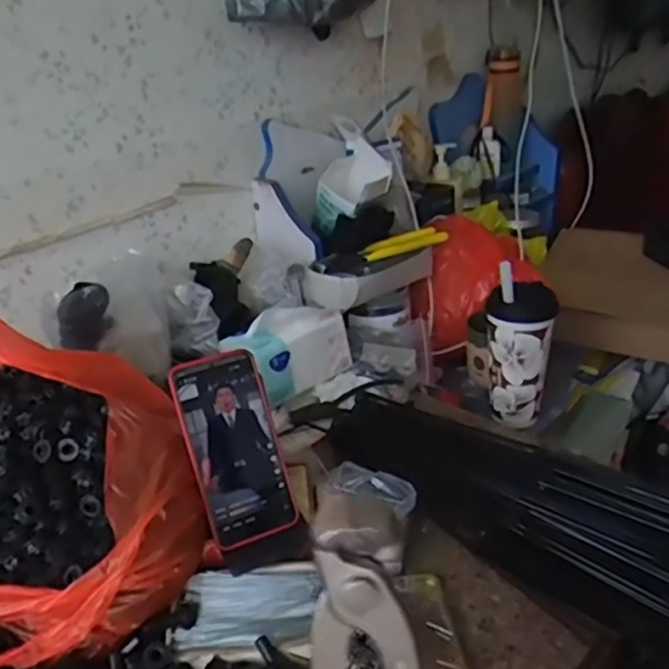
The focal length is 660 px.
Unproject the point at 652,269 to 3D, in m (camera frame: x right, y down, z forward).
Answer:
(0.569, -0.116, 1.186)

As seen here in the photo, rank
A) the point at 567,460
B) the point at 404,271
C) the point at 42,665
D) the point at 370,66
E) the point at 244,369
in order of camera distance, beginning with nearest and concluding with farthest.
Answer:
the point at 42,665 < the point at 244,369 < the point at 567,460 < the point at 404,271 < the point at 370,66

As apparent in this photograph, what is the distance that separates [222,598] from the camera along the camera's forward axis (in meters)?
0.556

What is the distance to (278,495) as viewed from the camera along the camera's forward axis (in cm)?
59.6

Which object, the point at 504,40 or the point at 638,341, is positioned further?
the point at 504,40

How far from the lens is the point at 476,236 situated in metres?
1.016

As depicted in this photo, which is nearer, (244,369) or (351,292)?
(244,369)

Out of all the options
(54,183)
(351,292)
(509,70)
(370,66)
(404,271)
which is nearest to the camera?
(54,183)

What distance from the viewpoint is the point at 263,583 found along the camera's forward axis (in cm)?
56.7

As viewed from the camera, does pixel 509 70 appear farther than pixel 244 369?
Yes

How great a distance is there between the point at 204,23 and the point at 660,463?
43.94 inches

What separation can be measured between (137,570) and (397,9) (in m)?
0.992

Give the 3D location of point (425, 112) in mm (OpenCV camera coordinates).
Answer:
(169, -412, 1229)

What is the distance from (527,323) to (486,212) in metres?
0.392

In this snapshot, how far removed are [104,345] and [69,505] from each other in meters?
0.249

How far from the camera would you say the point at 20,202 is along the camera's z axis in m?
0.767

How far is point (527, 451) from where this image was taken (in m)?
0.716

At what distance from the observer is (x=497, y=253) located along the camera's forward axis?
3.309ft

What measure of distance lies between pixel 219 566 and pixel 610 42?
4.779 ft

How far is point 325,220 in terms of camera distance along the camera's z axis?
3.392 ft

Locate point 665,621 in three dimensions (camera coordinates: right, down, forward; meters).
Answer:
(0.257, 0.222, 0.514)

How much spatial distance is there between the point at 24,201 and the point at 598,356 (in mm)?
903

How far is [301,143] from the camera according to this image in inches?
40.13
